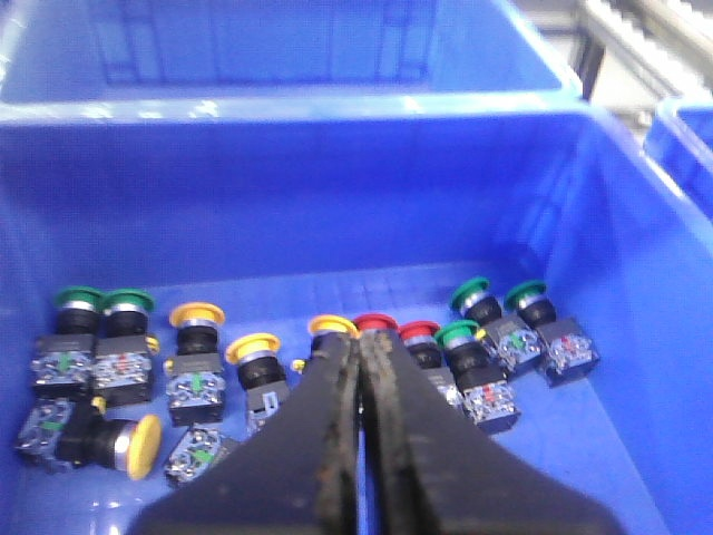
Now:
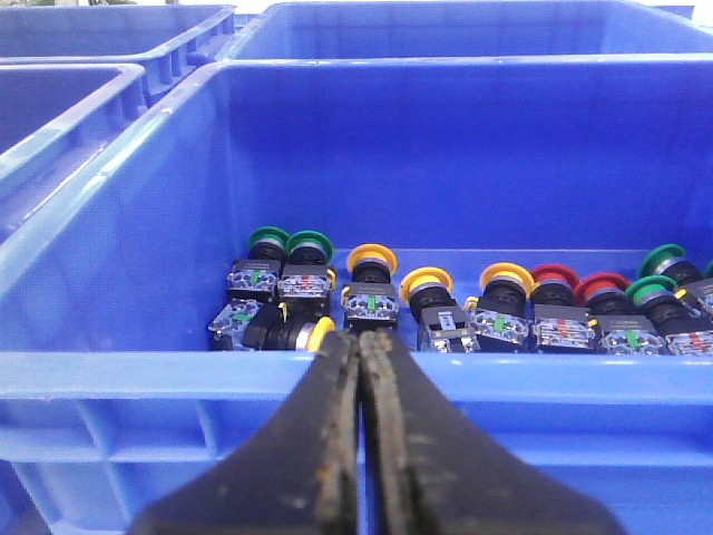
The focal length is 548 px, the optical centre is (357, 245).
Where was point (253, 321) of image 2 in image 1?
[66, 430]
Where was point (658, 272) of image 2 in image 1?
[466, 304]
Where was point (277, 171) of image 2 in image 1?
[77, 226]
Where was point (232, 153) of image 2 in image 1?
[14, 220]
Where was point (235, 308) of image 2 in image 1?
[43, 412]
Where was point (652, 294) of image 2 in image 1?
[457, 338]
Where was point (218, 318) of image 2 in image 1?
[24, 429]
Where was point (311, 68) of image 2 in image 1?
[98, 127]
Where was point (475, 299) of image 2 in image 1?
[301, 362]
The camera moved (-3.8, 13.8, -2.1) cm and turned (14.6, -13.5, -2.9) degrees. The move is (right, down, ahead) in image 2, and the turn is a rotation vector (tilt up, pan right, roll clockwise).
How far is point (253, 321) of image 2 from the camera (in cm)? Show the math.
Match in image 1: (66, 430)
Lens distortion: small
Without the rotation = (66, 430) rotated by (-14.6, 13.5, 2.9) degrees = (180, 563)
Disparity in y = 563 - 321 = 242 px
Pixels from centre = 563 - 245 = 318 px
Depth = (focal length * move down - pixels from centre * move ahead) / disparity = (548 * 13.8 - 318 * (-2.1)) / 242 = (7562.4 - (-667.8)) / 242 = 8230.2 / 242 = 34.0 cm
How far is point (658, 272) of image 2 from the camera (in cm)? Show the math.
Match in image 1: (466, 304)
Lens distortion: small
Without the rotation = (466, 304) rotated by (-14.6, 13.5, 2.9) degrees = (616, 475)
Disparity in y = 475 - 272 = 203 px
Pixels from centre = 475 - 245 = 230 px
Depth = (focal length * move down - pixels from centre * move ahead) / disparity = (548 * 13.8 - 230 * (-2.1)) / 203 = (7562.4 - (-483)) / 203 = 8045.4 / 203 = 39.6 cm
